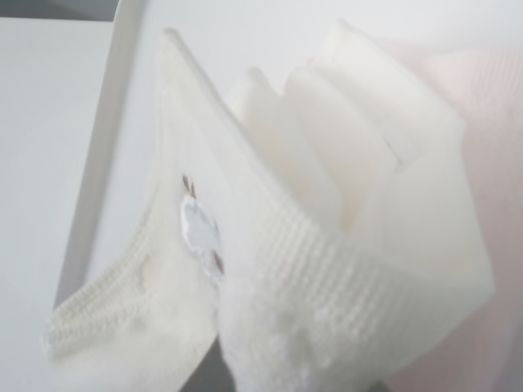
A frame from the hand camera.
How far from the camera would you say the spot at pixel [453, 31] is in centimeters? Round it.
17
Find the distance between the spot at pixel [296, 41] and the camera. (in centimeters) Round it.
21
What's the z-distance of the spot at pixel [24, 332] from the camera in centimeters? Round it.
36
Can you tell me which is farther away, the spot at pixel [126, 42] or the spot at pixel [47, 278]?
spot at pixel [47, 278]
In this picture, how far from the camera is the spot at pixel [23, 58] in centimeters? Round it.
36
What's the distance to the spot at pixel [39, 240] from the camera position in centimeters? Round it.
35
